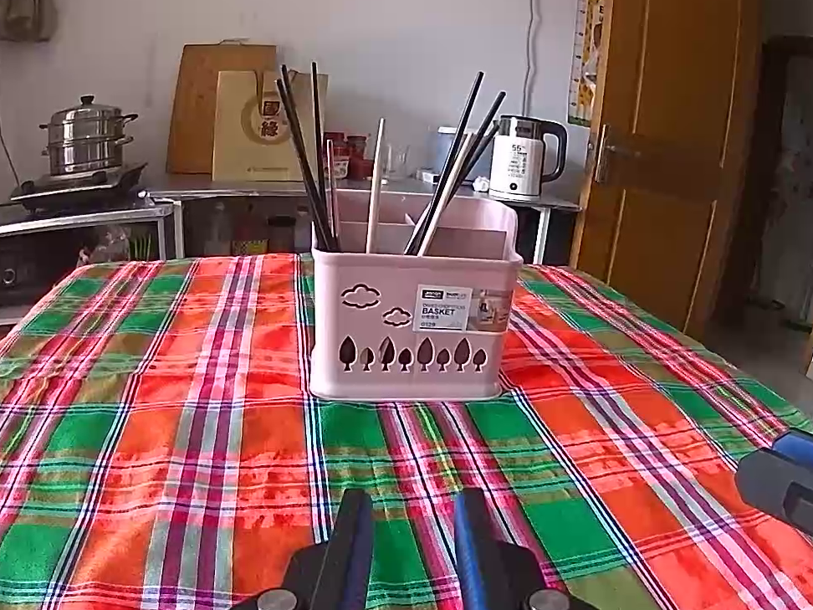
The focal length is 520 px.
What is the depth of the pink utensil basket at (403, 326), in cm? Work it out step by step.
Actual size ≈ 14.0 cm
Edge pixels: (315, 295), (512, 297)
Size in the image = √((512 - 315)² + (297 - 295)²) = 197 px
Distance = focal length · actual size / size in the image = 520 · 14.0 / 197 = 37.0 cm
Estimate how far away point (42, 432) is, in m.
0.287
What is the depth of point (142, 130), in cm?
137.8
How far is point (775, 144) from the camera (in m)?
2.585
